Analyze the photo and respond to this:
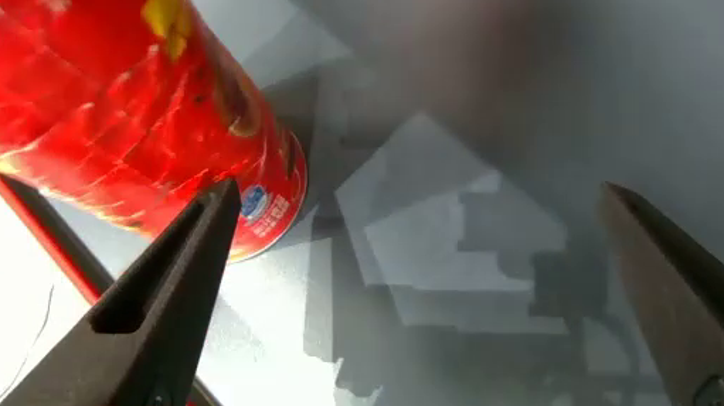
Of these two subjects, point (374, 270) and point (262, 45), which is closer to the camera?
point (374, 270)

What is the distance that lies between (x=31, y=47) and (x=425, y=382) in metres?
0.160

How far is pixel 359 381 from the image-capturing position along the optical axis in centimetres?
18.2

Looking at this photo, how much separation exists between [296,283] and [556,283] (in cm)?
10.8

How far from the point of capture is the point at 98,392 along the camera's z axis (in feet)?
0.222

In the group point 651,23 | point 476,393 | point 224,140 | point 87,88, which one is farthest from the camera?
point 651,23

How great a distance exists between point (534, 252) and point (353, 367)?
0.089 meters

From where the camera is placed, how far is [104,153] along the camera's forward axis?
4.06 inches

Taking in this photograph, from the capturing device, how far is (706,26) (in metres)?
0.219

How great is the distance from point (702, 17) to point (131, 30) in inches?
10.06

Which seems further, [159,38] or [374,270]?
[374,270]

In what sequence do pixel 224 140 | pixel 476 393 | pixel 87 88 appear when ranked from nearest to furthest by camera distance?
pixel 87 88 < pixel 224 140 < pixel 476 393

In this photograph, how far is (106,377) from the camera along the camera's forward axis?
0.070 m

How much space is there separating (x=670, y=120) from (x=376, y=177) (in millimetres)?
138

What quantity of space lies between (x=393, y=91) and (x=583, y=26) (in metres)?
0.101

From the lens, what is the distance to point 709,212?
192 millimetres

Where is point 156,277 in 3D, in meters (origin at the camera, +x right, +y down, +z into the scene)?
(-0.039, 0.014, 0.091)

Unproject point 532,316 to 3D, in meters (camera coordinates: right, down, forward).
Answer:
(0.069, 0.046, 0.185)

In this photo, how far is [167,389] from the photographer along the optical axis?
83mm

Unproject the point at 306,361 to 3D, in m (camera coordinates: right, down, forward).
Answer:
(-0.022, 0.064, 0.187)

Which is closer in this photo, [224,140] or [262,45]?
[224,140]

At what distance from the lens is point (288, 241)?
203mm

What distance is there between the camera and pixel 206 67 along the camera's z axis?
0.372 feet
